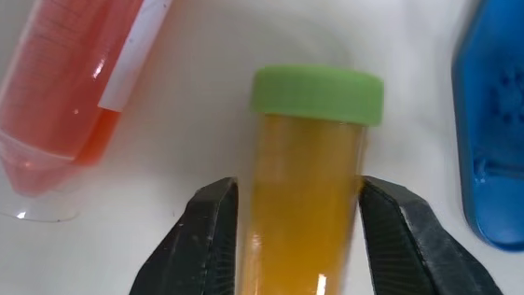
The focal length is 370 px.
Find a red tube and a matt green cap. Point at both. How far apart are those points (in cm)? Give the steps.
Red tube: at (79, 74), depth ≈ 8.9 cm
Matt green cap: at (318, 95), depth ≈ 9.1 cm
Difference across the image ≈ 5.9 cm
Depth difference = 9.1 - 8.9 = 0.2 cm
Distance = sqrt(difference across the image^2 + depth difference^2) = sqrt(5.9^2 + 0.2^2) = 5.9 cm
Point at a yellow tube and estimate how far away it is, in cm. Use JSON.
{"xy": [298, 241], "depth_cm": 9.7}
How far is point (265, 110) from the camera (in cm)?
9.9
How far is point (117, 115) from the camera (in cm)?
10.3
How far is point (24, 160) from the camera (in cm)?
9.9
